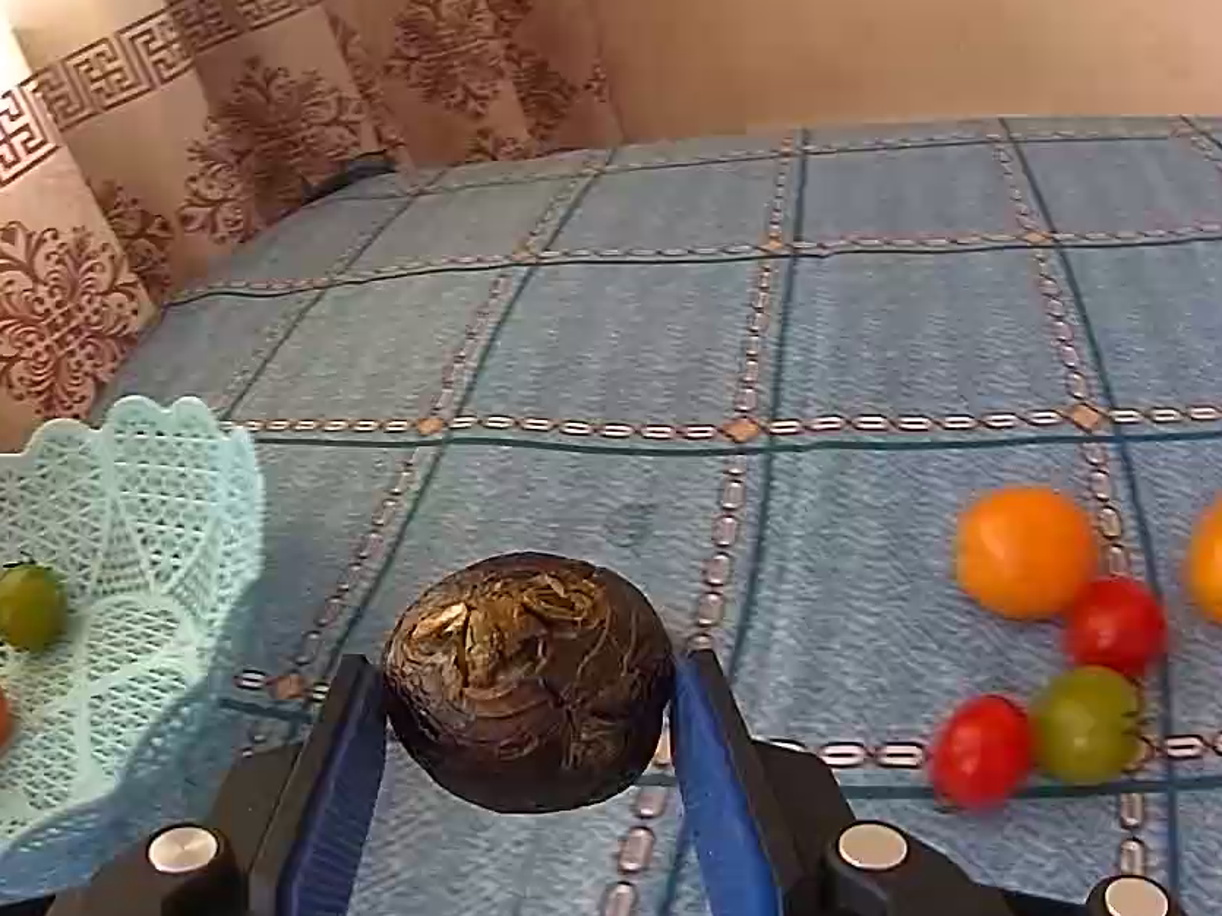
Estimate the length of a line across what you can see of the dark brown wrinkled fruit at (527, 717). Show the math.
Actual size ≈ 3.6 cm
Edge pixels: (527, 553), (527, 812)
Apparent size = 812 - 553 = 259 px
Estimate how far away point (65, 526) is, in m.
0.352
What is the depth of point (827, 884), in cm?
7.2
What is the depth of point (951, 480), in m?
0.275
